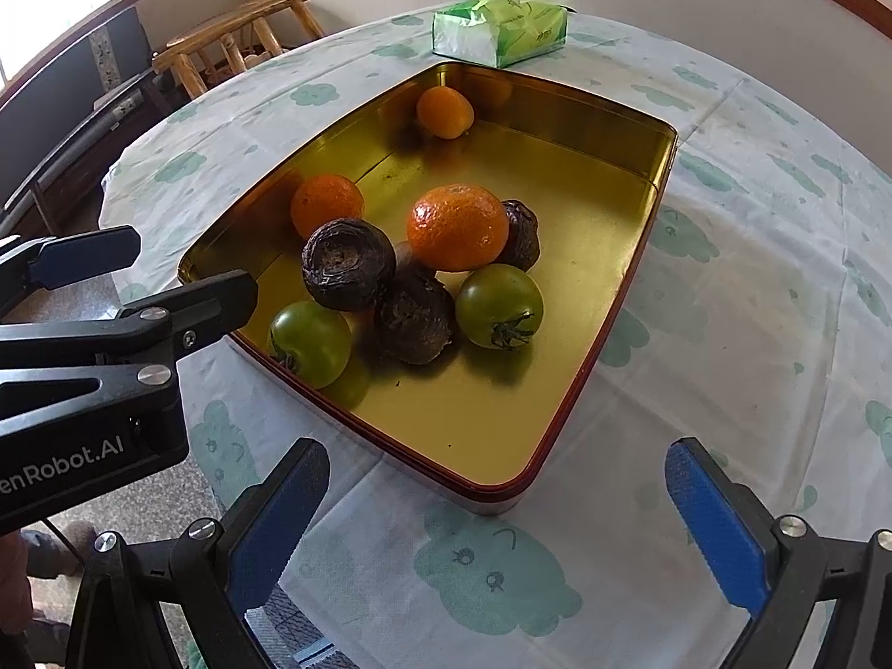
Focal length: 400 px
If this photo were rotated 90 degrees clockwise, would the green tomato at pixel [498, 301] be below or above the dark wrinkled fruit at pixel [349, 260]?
below
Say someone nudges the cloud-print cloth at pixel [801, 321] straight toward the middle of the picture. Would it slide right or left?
left
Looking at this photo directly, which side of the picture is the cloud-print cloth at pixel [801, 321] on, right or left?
right
